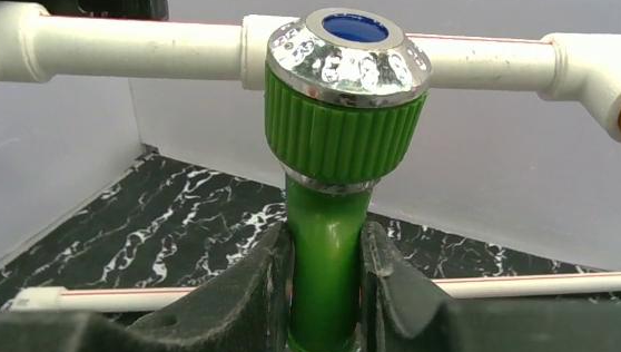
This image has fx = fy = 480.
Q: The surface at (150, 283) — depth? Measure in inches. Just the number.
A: 24.0
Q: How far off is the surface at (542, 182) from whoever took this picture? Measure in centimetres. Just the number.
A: 64.4
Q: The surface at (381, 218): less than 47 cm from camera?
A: No.
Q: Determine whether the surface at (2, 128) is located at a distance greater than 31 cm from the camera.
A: Yes.
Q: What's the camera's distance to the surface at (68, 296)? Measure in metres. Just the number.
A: 0.556
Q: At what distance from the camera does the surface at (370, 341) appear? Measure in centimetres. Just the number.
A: 10.4
